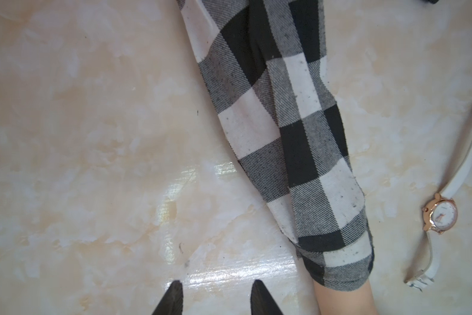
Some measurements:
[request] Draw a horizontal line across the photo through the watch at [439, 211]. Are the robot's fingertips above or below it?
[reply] Below.
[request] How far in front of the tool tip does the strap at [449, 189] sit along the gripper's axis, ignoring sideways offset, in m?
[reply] 0.109 m.
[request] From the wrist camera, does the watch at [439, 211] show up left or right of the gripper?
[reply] Right.
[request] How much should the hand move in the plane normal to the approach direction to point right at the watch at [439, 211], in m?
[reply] 0.221 m right; 0.031 m down.
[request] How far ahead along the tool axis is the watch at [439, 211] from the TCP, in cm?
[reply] 10.1 cm.
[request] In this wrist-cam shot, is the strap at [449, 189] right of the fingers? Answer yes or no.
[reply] Yes.
